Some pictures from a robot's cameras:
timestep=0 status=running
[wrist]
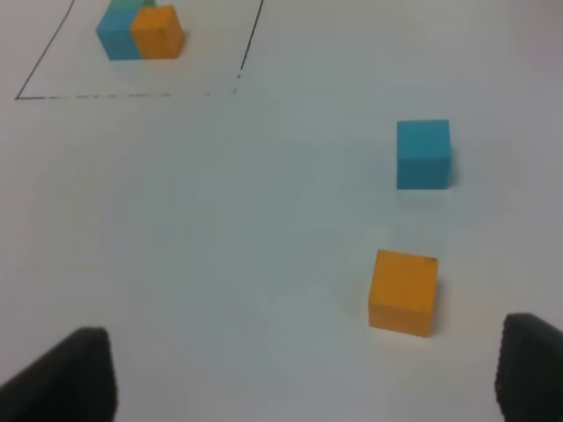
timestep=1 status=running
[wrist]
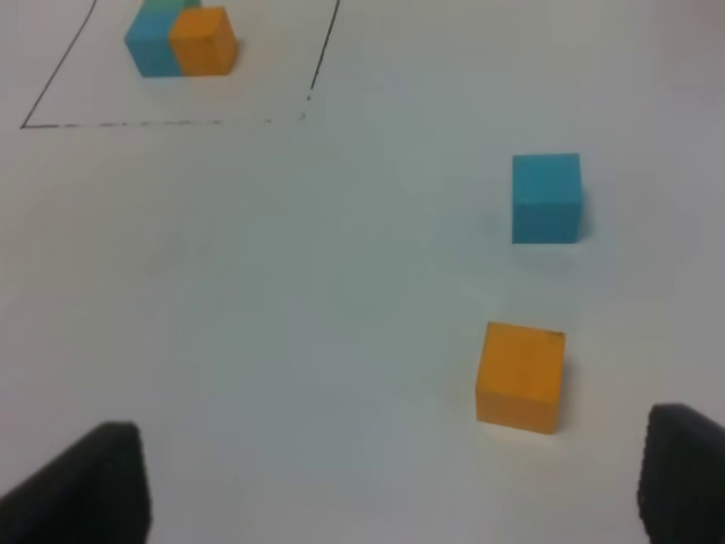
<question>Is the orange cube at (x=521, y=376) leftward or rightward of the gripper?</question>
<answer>right</answer>
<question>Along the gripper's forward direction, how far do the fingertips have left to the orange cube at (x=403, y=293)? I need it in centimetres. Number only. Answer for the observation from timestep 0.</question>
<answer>20.1</answer>
